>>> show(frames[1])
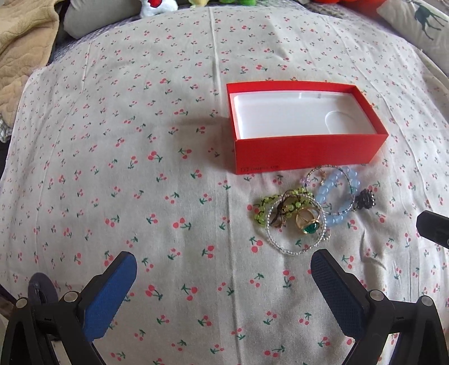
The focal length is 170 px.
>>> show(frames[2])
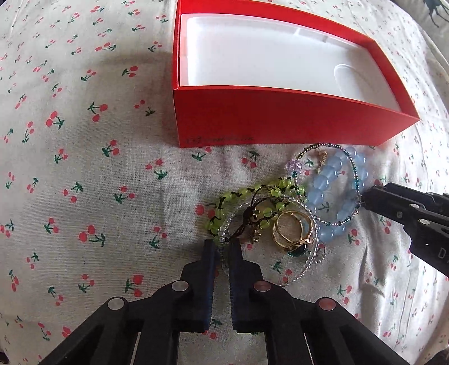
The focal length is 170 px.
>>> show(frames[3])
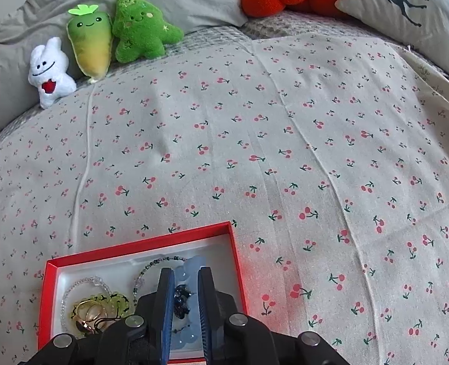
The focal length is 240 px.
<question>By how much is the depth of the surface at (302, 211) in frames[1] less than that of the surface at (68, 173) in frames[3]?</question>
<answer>11.0 cm</answer>
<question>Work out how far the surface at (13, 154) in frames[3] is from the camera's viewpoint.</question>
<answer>34.1 cm</answer>
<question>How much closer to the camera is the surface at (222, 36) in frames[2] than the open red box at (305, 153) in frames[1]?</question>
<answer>9.0 cm</answer>
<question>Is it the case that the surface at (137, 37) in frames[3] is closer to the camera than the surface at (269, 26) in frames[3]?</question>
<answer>yes</answer>
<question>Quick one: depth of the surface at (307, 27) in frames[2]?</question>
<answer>12.1 cm</answer>
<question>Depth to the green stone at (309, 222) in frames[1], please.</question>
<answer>19.3 cm</answer>
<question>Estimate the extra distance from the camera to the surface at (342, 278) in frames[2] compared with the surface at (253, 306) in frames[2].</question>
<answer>5.4 cm</answer>
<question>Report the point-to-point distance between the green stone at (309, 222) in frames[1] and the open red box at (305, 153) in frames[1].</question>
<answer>7.2 cm</answer>
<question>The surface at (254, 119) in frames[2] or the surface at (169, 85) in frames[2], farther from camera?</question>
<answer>the surface at (169, 85) in frames[2]</answer>
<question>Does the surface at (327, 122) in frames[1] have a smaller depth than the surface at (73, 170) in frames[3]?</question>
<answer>yes</answer>
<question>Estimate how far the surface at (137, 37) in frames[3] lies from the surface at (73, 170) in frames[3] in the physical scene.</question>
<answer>34.9 cm</answer>
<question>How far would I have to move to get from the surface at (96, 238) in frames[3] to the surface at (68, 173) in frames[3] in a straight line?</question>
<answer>15.3 cm</answer>
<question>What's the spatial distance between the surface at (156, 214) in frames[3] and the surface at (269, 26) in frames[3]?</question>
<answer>58.0 cm</answer>
